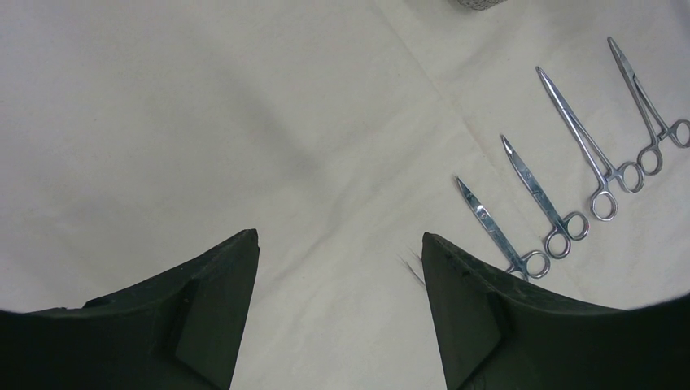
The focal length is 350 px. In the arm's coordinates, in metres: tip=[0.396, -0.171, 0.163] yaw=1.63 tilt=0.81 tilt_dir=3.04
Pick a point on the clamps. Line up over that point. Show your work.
Clamps: pixel (583, 145)
Going straight down, the gripper lands at: (313, 205)
Offset right in the picture ≈ 0.250 m
Offset up in the picture ≈ 0.052 m
Picture right, in the arm's axes = (cos(yaw), sin(yaw)) = (cos(1.63), sin(1.63)) = (-0.059, 0.998)
Picture up, in the arm's axes = (-sin(yaw), cos(yaw)) = (-0.998, -0.059)
Move = offset right · picture right + offset up · picture up = 0.250 · (-0.059, 0.998) + 0.052 · (-0.998, -0.059) = (-0.067, 0.246) m
Goal = tip + move = (0.396, -0.171) + (-0.067, 0.246) = (0.329, 0.075) m
Distance to move = √((-0.067)² + 0.246²) = 0.255 m
Lined up to begin with (within 0.02 m)? 0.255 ≥ 0.02, so no
